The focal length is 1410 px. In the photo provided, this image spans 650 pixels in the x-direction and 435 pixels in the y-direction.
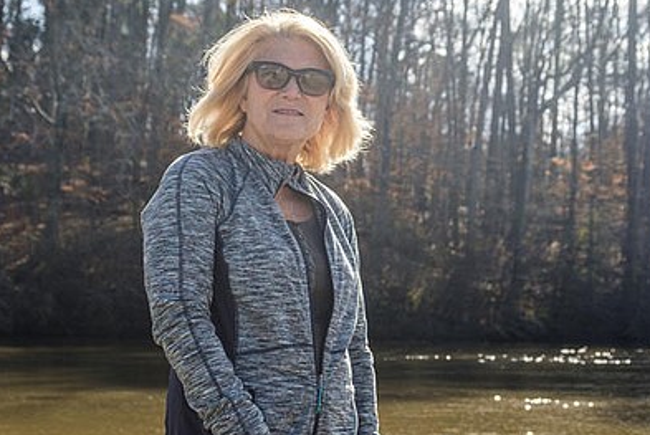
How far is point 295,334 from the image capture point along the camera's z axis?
2458 mm

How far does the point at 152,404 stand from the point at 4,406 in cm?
130

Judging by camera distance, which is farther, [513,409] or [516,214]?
[516,214]

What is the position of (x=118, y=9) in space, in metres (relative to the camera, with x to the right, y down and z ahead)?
(-4.02, -4.05, 27.42)

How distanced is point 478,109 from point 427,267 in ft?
23.5

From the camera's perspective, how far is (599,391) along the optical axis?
1542cm

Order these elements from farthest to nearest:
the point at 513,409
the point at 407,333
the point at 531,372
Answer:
the point at 407,333 → the point at 531,372 → the point at 513,409

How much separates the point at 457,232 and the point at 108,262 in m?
7.59

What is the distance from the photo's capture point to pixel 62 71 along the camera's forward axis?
25.5 meters

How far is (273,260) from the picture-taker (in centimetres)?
245

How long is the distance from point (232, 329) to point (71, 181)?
2290 centimetres

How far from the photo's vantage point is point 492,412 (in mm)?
12823

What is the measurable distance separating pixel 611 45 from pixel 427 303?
1381cm

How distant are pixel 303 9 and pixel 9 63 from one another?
558 centimetres

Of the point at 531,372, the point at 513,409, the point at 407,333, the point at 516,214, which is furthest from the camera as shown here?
the point at 516,214

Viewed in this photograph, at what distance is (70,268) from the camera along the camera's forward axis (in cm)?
2328

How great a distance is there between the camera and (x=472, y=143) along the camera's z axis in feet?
104

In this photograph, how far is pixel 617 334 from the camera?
26705mm

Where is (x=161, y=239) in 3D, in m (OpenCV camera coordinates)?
(-0.28, 0.04, 2.41)

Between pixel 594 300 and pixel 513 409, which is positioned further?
pixel 594 300

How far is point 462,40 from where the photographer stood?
32.3 m

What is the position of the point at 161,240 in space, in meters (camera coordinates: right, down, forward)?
(-0.28, 0.04, 2.41)
